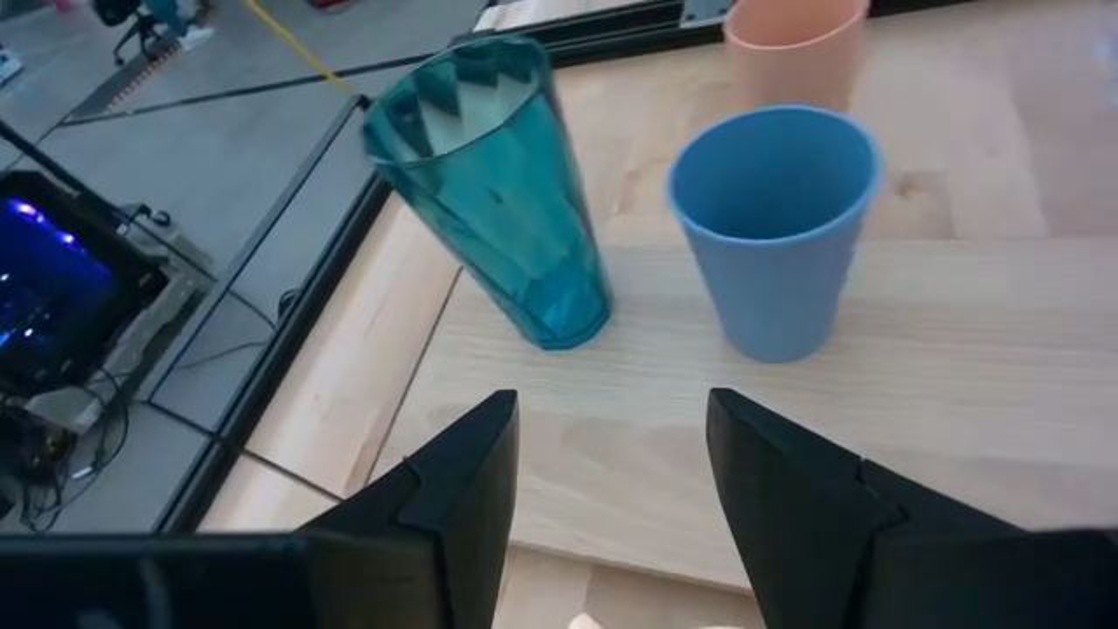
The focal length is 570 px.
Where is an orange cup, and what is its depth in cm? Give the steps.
Location: (800, 72)
Edges: (729, 55), (862, 55)
Span in the image = 862 - 729 = 133 px
Physical span ~ 7.5 cm
Distance = focal length * physical span / span in the image = 570 * 7.5 / 133 = 32.1 cm
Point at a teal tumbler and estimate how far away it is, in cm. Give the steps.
Location: (491, 98)
Edges: (443, 53), (516, 326)
Span in the image = sqrt((516 - 443)**2 + (326 - 53)**2) = 283 px
Physical span ~ 14.5 cm
Distance = focal length * physical span / span in the image = 570 * 14.5 / 283 = 29.2 cm
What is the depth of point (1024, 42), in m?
0.429
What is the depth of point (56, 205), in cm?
177.0
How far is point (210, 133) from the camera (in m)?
3.088
